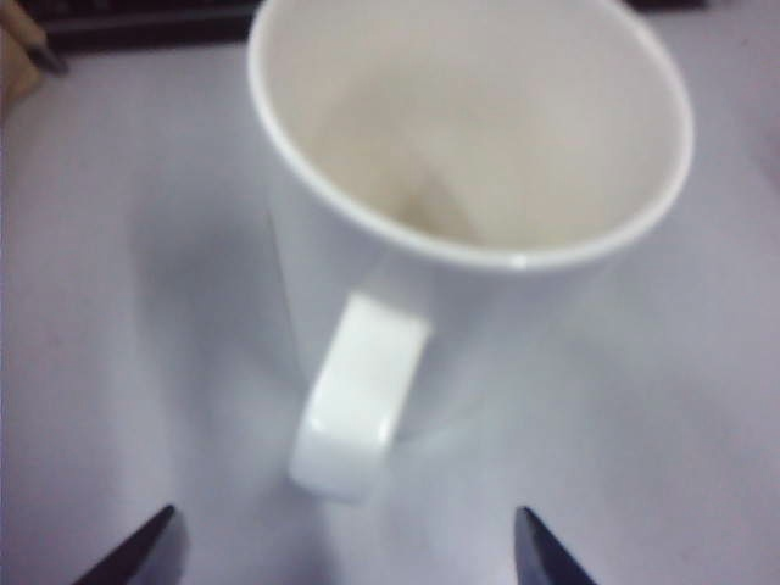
Prompt: For the white ceramic cup at (469, 151), what's the left/right correction for the gripper? In centimeters, please. No need to be exact.
Response: right by 3cm

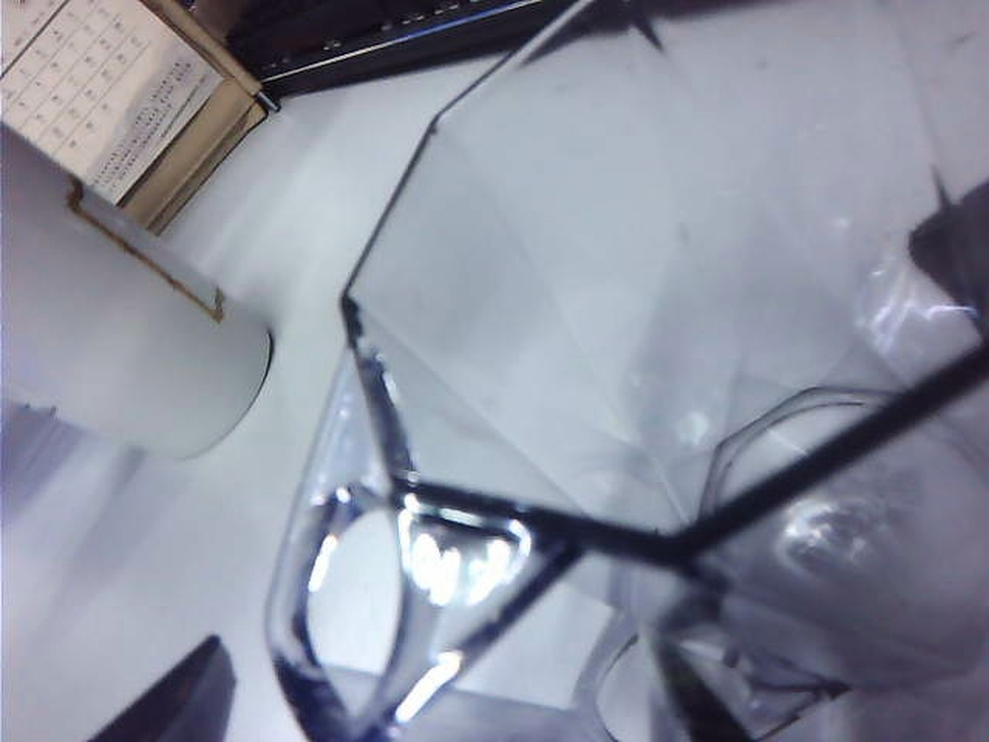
Prompt: For the black keyboard at (300, 45), what's the left/right correction for the gripper? In centimeters, please. No need to be exact.
Response: left by 11cm

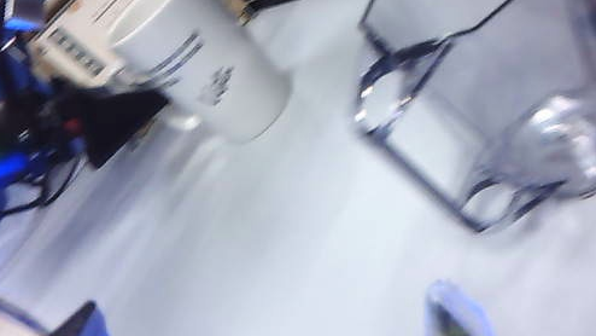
Prompt: For the white ceramic cup at (176, 36), what's the left/right correction for the gripper? In centimeters, please. No need to be exact.
Response: left by 9cm

